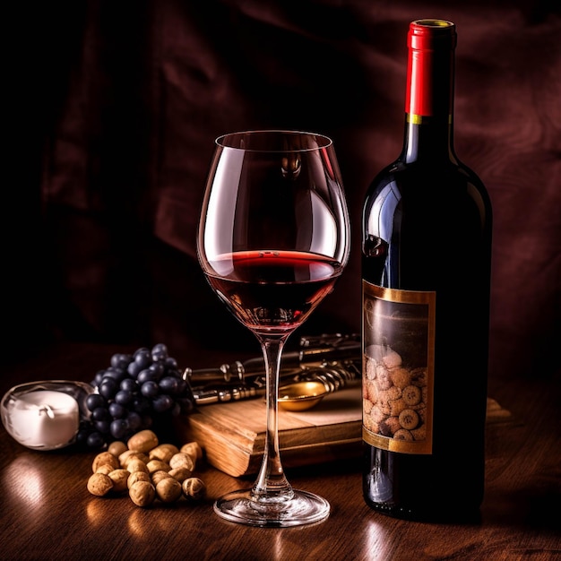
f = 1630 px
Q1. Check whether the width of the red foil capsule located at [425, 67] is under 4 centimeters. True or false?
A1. true

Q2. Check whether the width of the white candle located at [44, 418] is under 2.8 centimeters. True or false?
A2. false

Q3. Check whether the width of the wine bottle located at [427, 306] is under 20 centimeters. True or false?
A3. true

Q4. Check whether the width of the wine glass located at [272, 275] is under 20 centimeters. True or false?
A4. true

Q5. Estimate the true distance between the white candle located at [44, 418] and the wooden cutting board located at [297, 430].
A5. approximately 17.6 centimeters

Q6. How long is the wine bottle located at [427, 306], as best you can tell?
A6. approximately 30.4 centimeters

